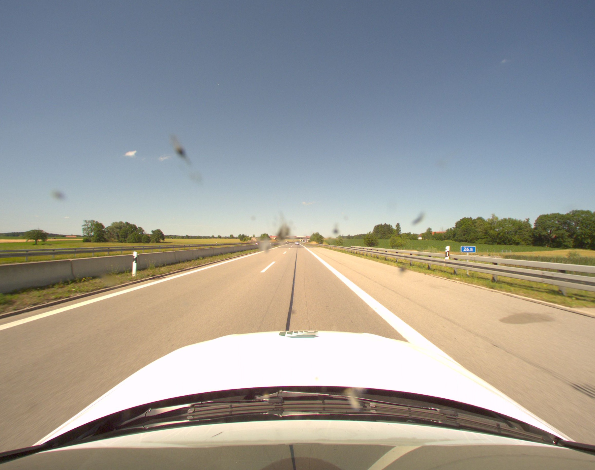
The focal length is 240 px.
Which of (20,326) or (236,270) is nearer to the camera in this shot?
(20,326)

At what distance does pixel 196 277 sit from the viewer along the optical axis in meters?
10.4

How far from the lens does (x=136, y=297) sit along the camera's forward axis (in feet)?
21.9

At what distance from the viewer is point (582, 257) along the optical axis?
48175mm

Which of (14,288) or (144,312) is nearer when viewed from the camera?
(144,312)

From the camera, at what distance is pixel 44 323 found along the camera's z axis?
4.54 meters

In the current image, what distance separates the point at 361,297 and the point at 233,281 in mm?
4876

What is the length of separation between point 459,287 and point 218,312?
7147mm

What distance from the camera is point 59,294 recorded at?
6665 millimetres

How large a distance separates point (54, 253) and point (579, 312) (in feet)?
101

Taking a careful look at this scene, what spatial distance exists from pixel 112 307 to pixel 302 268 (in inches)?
352

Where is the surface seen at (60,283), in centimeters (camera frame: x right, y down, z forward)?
(-759, 155, 760)

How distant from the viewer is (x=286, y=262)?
17.1m

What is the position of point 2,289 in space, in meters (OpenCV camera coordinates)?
(-7.75, 1.43, 6.23)

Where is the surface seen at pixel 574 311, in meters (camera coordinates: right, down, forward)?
(5.60, 1.54, 4.88)

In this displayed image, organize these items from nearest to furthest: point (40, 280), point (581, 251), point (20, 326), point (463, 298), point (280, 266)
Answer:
point (20, 326) → point (463, 298) → point (40, 280) → point (280, 266) → point (581, 251)

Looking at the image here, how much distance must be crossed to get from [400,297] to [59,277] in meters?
10.6

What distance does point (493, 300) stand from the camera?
5892 millimetres

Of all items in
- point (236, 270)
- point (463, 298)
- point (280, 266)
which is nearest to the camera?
point (463, 298)

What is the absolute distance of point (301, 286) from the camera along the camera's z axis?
8.00 meters

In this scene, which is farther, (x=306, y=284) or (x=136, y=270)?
(x=136, y=270)

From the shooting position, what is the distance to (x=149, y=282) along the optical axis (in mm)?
8936

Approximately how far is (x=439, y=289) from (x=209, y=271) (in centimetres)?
1030
